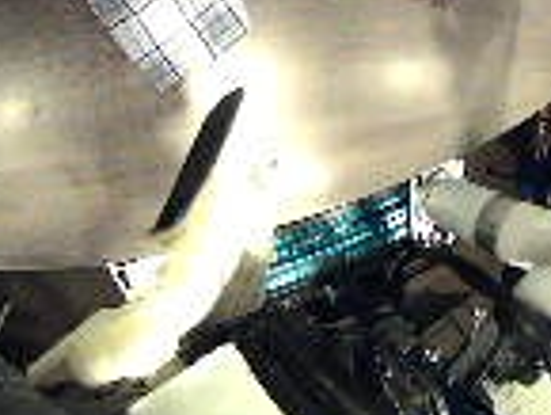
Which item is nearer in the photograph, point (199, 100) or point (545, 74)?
point (199, 100)

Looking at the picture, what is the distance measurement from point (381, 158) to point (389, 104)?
0.206 feet

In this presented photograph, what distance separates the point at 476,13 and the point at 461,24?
4.2cm

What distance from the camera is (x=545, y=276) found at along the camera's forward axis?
248mm

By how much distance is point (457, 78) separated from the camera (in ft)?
0.974

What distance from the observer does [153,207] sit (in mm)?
266

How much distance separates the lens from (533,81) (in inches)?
13.88

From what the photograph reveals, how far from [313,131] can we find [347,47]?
9.1cm

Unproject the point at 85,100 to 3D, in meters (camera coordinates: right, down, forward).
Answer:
(-0.160, -0.072, 0.209)

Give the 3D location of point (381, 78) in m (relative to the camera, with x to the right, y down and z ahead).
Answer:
(0.111, -0.133, 0.268)

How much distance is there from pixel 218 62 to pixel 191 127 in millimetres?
60

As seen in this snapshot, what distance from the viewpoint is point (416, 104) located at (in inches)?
11.61

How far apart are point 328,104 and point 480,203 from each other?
0.971ft

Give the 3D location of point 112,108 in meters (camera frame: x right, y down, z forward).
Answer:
(-0.138, -0.070, 0.218)

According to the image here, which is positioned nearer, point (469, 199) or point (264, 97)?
point (264, 97)

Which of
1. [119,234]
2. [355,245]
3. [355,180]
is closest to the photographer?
[119,234]

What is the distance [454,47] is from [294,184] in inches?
10.45

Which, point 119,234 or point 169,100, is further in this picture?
point 119,234

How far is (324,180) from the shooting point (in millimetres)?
303

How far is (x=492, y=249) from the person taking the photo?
1.162ft

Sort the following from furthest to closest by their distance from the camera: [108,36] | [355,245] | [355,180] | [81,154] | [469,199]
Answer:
[355,245]
[469,199]
[355,180]
[81,154]
[108,36]

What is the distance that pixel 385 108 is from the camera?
0.938 ft

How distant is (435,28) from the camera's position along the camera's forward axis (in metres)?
0.257
